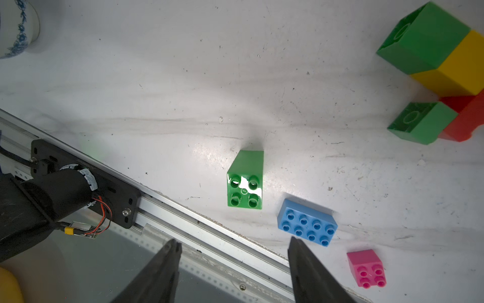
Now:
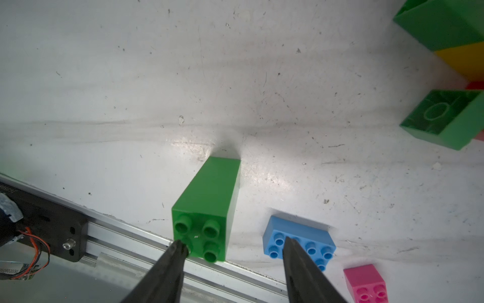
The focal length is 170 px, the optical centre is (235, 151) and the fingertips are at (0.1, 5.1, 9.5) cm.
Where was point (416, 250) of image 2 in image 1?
[411, 238]
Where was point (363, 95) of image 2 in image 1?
[357, 105]
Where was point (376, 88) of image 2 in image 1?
[366, 100]
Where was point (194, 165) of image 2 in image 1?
[227, 154]
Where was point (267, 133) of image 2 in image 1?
[284, 131]
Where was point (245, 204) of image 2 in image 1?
[264, 188]
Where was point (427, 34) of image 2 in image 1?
[400, 63]
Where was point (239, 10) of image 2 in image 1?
[267, 46]
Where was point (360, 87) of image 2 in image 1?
[354, 99]
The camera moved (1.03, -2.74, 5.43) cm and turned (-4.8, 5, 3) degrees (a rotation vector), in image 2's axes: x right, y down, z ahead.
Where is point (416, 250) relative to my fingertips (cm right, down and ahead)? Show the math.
Match in image 1: (411, 238)
Lens distortion: small
Corrected for the turn = (411, 238) rotated by (4.8, -5, -3) degrees = (381, 207)
Parallax in y = 207 - 250 = -43 px
Pixels from centre = 207 - 151 = 56 px
Depth = (focal length * move down - pixels from centre * move ahead) / parallax = (170 * (-2.74) - 56 * 5.43) / (-43) = (-465.8 - 304.08) / (-43) = -769.88 / (-43) = 17.9 cm
Right of the camera: about 19.2 cm
Down from the camera: about 9.7 cm
Offset = (right, down, depth) - fingertips = (19.2, 9.7, 17.9) - (0.1, 5.1, 9.5) = (19.1, 4.6, 8.4) cm
Between the fingers? no
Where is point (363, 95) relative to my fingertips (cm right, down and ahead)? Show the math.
Match in image 1: (357, 105)
Lens distortion: small
Corrected for the turn = (357, 105) rotated by (4.8, -5, -3) degrees = (336, 87)
Parallax in x = 336 - 363 = -27 px
Pixels from centre = 336 - 235 = 101 px
Depth = (focal length * move right - pixels from centre * move ahead) / parallax = (170 * 1.03 - 101 * 5.43) / (-27) = (175.1 - 548.43) / (-27) = -373.33 / (-27) = 13.8 cm
Right of the camera: about 10.5 cm
Down from the camera: about -4.3 cm
Offset = (right, down, depth) - fingertips = (10.5, -4.3, 13.8) - (0.1, 5.1, 9.5) = (10.4, -9.4, 4.3) cm
Between the fingers? no
